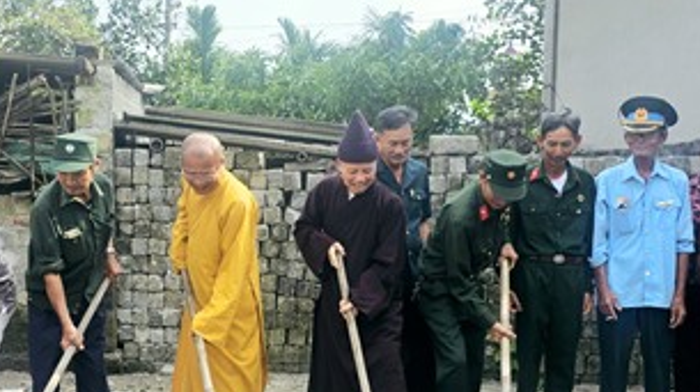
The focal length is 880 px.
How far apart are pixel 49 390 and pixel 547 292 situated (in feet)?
8.98

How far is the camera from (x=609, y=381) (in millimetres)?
5197

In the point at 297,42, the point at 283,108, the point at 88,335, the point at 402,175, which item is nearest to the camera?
the point at 88,335

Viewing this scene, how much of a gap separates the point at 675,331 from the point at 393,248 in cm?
189

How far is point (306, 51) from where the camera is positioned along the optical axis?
25.2 meters

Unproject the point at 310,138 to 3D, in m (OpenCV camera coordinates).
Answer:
(-0.41, -0.57, 8.91)

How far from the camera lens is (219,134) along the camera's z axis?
27.3 ft

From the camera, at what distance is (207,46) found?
2660 cm

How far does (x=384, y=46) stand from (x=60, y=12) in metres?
9.76

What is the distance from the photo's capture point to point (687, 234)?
17.0 feet

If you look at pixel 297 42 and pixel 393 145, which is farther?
pixel 297 42

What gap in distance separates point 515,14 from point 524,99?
231cm

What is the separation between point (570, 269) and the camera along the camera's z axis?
506cm

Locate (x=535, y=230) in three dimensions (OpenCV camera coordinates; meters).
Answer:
(1.02, 0.20, 5.06)

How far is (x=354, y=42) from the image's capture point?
22.3 meters

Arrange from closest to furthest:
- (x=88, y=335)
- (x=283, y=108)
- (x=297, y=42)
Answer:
1. (x=88, y=335)
2. (x=283, y=108)
3. (x=297, y=42)

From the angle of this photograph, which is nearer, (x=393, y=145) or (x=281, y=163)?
(x=393, y=145)

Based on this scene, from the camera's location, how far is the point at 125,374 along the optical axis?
23.4ft

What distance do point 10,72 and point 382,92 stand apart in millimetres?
12376

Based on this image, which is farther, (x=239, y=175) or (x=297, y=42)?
(x=297, y=42)

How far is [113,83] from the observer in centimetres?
814

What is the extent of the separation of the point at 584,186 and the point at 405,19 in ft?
56.7

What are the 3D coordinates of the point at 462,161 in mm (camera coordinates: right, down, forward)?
(881, -269, 7230)
